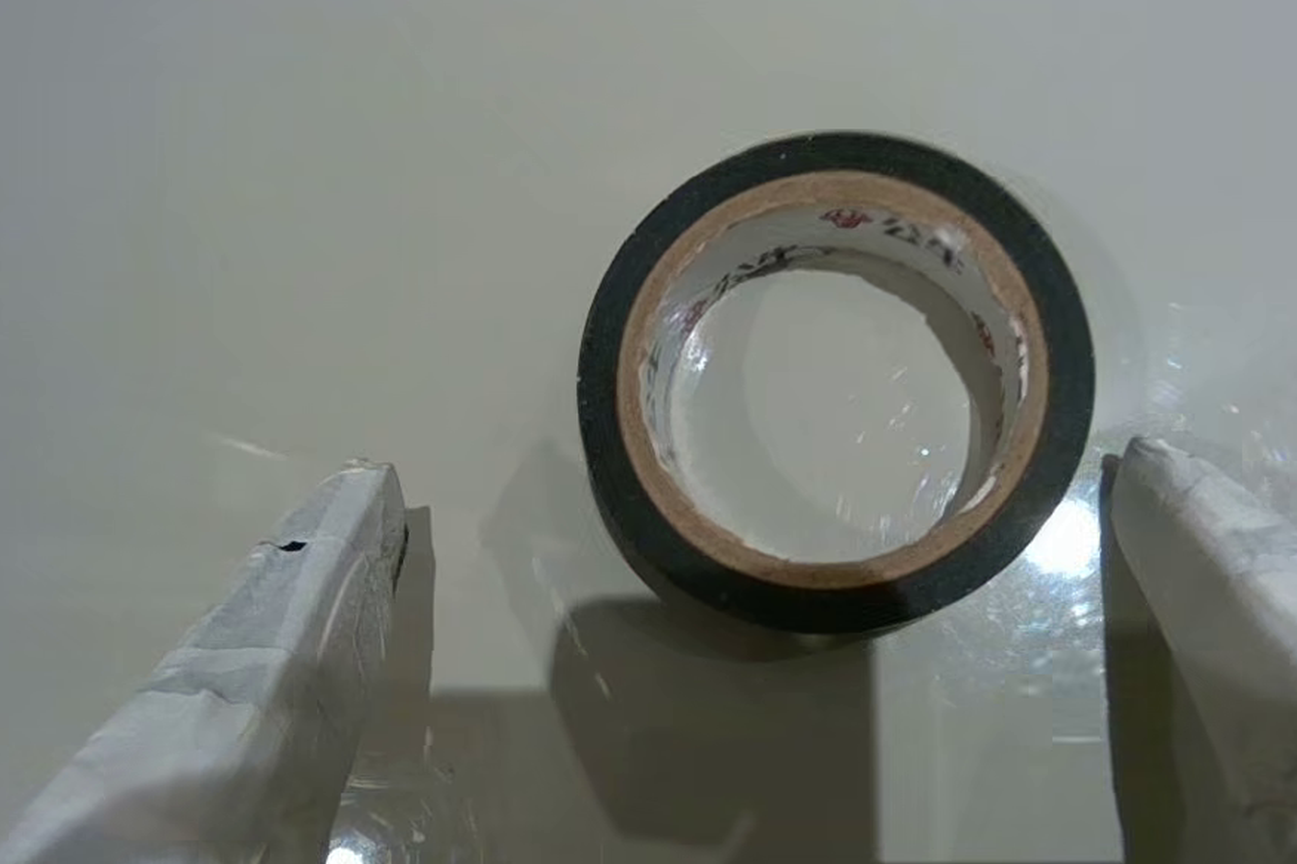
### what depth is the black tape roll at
12.5 cm

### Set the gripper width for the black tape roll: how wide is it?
6.8 cm

